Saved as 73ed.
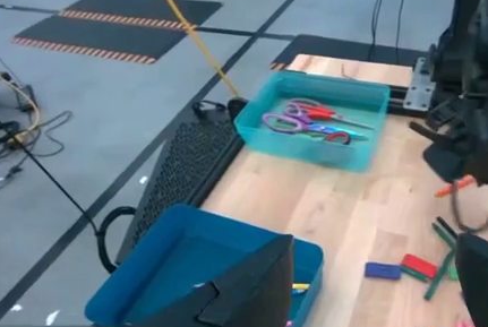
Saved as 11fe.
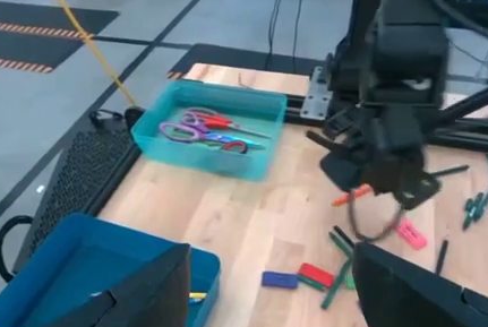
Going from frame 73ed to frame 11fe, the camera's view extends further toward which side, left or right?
right

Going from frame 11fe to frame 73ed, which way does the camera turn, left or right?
left

